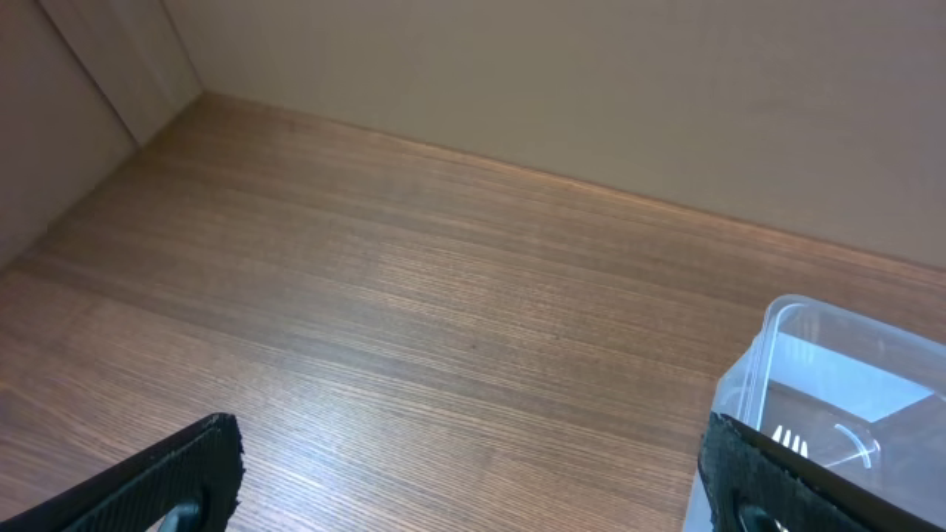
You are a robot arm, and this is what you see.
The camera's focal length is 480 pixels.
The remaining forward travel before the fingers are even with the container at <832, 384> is 19 centimetres.
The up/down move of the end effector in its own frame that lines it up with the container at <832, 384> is 15 centimetres down.
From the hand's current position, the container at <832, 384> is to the right.
